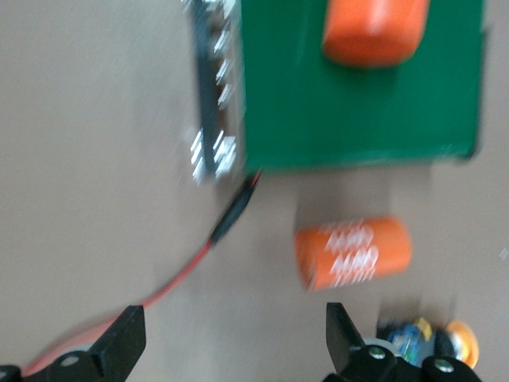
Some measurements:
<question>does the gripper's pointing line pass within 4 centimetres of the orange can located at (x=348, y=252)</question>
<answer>nope</answer>
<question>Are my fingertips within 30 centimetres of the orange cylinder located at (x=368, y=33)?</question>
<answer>yep</answer>
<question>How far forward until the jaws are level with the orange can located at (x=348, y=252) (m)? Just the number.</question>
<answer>0.064</answer>
